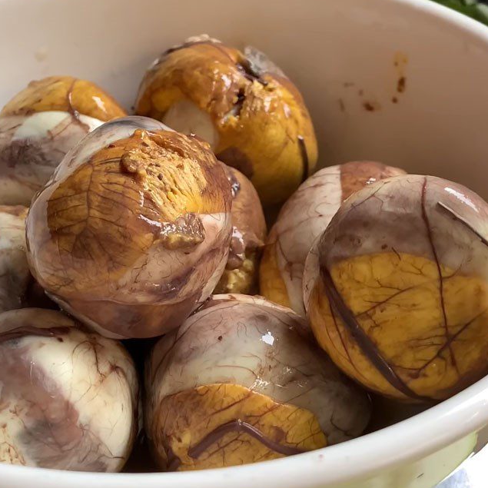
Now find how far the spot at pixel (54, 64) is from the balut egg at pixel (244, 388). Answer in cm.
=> 14.2
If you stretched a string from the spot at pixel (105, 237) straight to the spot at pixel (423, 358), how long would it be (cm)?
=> 6.9
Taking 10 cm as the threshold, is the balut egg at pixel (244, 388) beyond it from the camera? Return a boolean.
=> true
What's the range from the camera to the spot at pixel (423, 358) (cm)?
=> 22.5
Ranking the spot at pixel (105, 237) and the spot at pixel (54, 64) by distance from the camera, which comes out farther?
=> spot at pixel (54, 64)
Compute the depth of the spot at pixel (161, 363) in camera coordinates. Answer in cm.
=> 24.4
